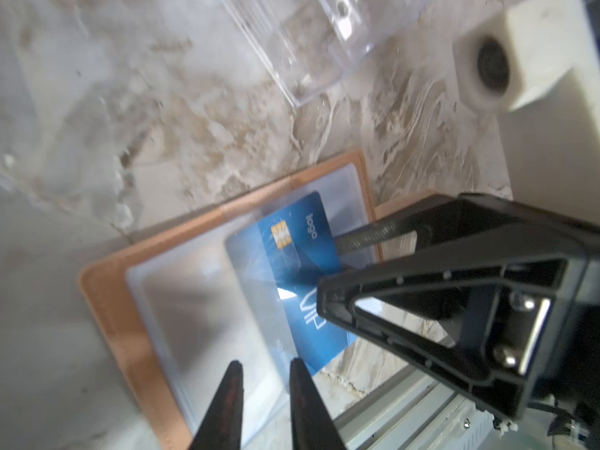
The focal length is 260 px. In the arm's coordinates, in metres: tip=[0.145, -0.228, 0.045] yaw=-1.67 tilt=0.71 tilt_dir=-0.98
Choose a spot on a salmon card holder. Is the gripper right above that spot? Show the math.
Salmon card holder: at (125, 317)
Going straight down, the gripper lands at: (222, 341)
Offset right in the image ~ -0.039 m
Offset up in the image ~ 0.017 m
Image right, in the arm's axes = (cos(yaw), sin(yaw)) = (cos(-1.67), sin(-1.67)) = (-0.099, -0.995)
Image up, in the arm's axes = (-sin(yaw), cos(yaw)) = (0.995, -0.099)
Move = offset right * image right + offset up * image up = -0.039 * (-0.099, -0.995) + 0.017 * (0.995, -0.099) = (0.021, 0.037) m
Target = tip + move = (0.145, -0.228) + (0.021, 0.037) = (0.166, -0.191) m
Length of the move = sqrt(0.021**2 + 0.037**2) = 0.043 m
Lined up (within 0.02 m)? 0.043 >= 0.02, so no
